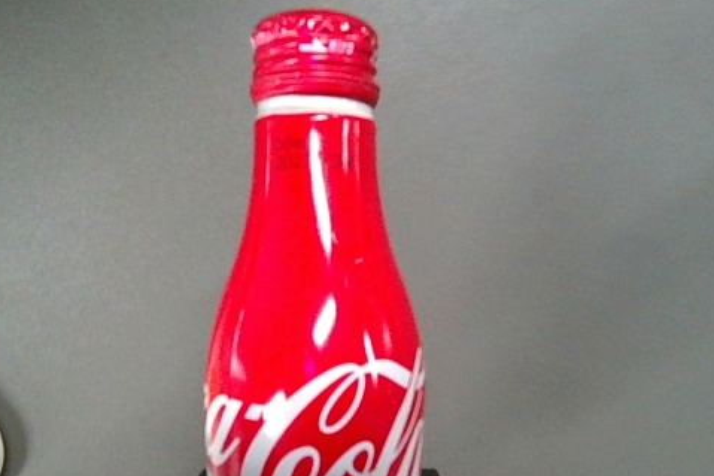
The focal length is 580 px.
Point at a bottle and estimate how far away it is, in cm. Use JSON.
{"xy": [316, 366], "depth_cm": 10.7}
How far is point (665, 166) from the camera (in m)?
0.30
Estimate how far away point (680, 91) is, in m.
0.29
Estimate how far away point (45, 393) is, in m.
0.31
